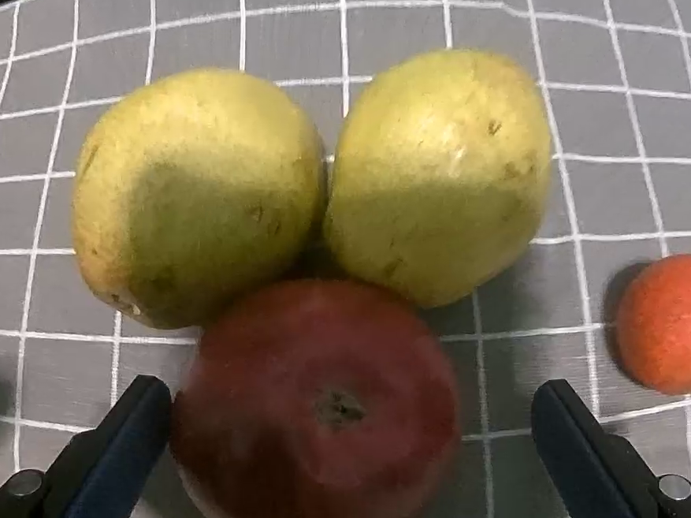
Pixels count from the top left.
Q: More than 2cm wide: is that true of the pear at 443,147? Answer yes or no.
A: yes
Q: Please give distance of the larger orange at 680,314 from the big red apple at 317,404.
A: 10.6cm
